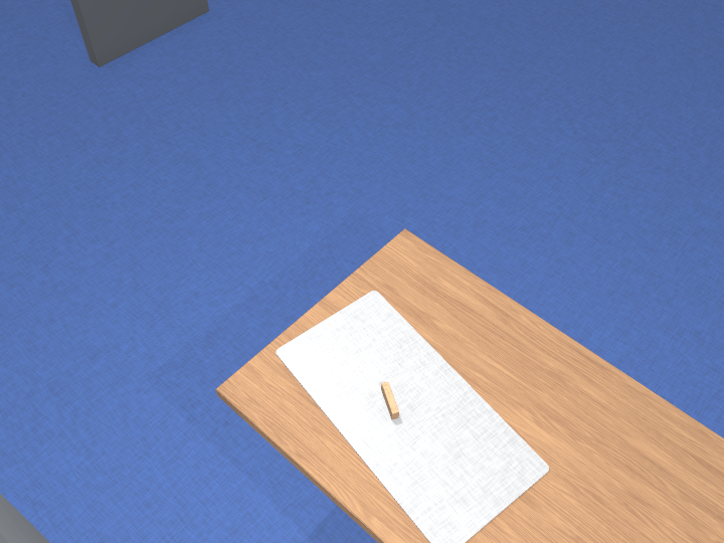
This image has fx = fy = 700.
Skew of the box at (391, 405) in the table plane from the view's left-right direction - 74°
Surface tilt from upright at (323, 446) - 90°
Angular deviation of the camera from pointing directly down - 39°
